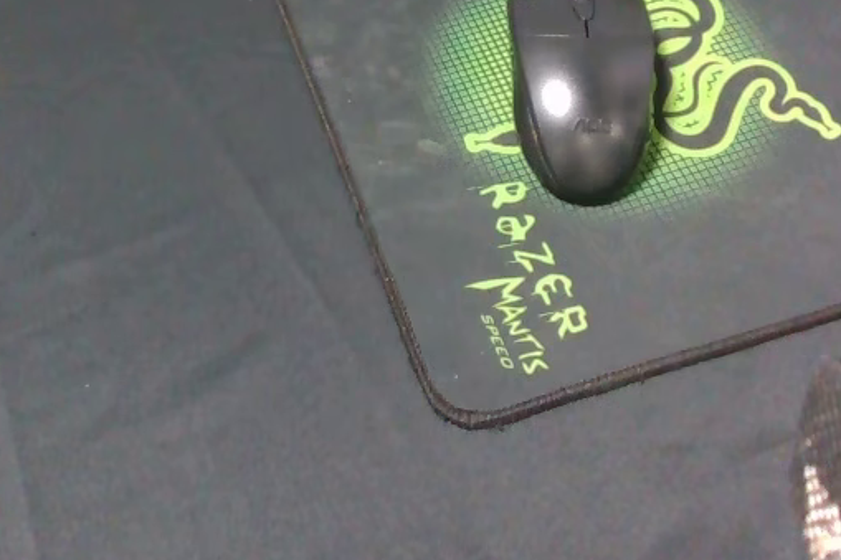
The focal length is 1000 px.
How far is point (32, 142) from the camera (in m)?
0.437
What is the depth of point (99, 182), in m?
0.424
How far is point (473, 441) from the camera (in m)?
0.357
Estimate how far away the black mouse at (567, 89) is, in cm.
38.4
